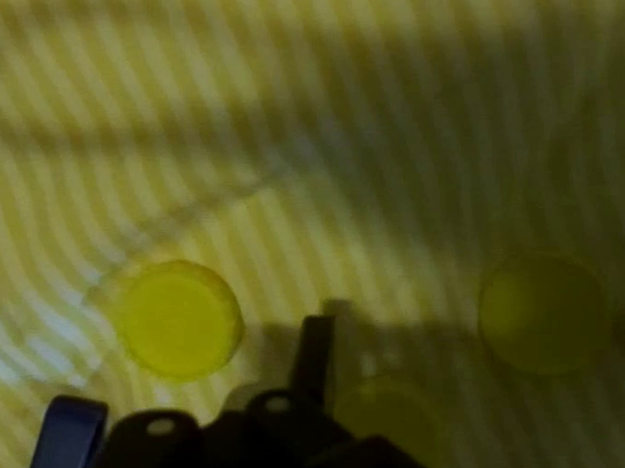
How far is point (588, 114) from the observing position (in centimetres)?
14.8

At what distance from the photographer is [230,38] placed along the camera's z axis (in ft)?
0.525

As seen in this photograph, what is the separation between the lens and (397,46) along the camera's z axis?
0.153 metres

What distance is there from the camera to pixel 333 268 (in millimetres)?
170

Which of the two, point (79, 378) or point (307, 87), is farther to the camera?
point (79, 378)

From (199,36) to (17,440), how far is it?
0.127m

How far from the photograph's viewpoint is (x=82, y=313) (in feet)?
0.607

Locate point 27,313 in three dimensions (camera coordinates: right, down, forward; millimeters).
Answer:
(-74, 21, 185)

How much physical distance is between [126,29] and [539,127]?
0.098 metres

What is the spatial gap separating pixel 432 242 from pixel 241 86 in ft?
0.191

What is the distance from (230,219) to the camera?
0.171m

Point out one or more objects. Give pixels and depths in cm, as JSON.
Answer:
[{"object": "lit yellow disc", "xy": [179, 321], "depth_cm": 17.8}]

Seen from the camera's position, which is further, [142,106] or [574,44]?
[142,106]

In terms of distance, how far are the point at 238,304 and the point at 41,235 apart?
0.171 feet

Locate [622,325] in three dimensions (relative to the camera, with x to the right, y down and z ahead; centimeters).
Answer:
(7.5, 2.2, 15.7)

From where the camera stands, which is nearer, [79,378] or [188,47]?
[188,47]

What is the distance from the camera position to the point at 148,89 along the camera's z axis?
6.54 inches

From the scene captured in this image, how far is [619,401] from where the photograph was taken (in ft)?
0.530
